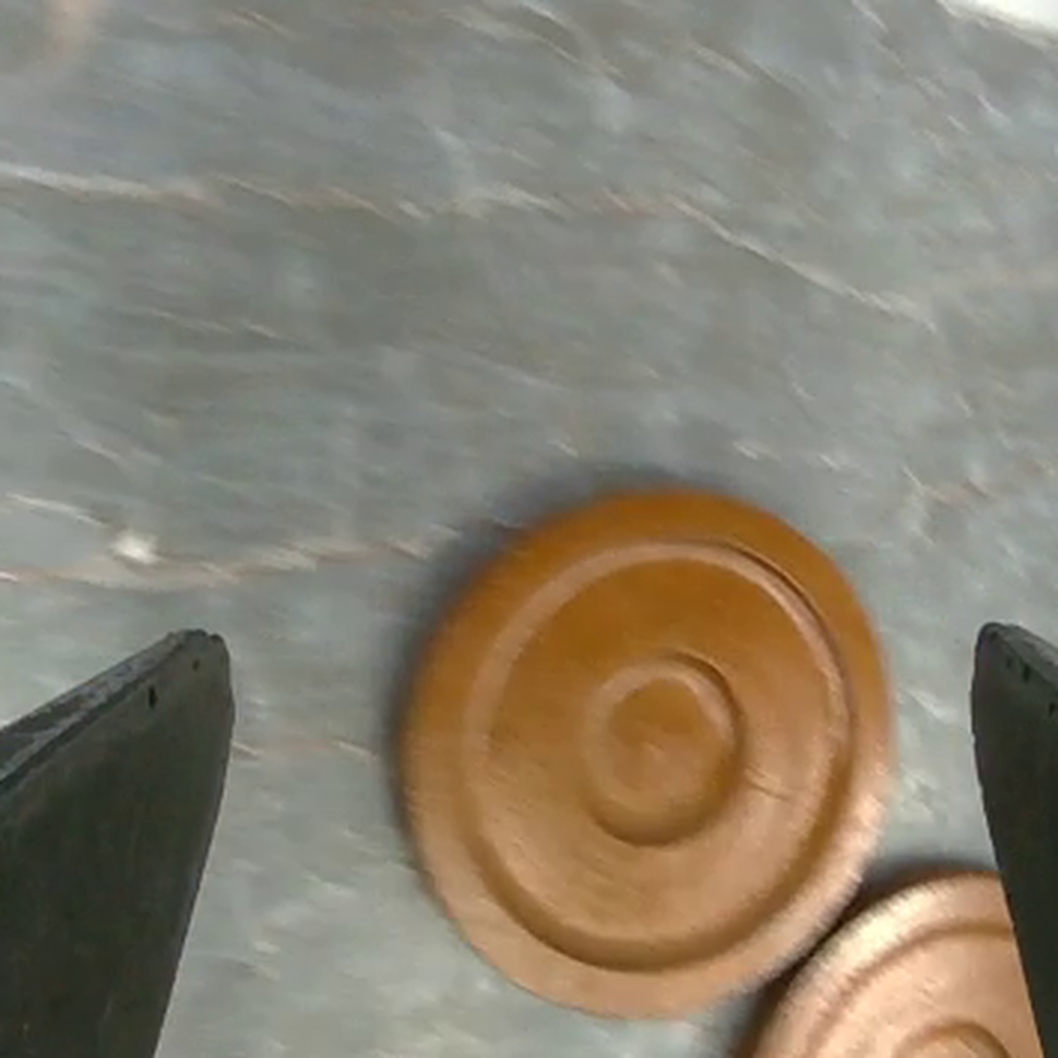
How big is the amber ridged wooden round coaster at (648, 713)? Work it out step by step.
Real span ≈ 10.9 cm
Edge pixels: (646, 493), (646, 1014)
Apparent span = 1014 - 493 = 521 px
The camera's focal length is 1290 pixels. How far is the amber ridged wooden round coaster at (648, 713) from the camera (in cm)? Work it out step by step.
Depth = focal length * real span / apparent span = 1290 * 10.9 / 521 = 27.0 cm
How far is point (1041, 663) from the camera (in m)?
0.127
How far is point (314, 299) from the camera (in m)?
0.251
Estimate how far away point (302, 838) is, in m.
0.252
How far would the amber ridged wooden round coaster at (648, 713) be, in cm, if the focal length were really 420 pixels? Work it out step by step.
Depth = focal length * real span / apparent span = 420 * 10.9 / 521 = 8.8 cm
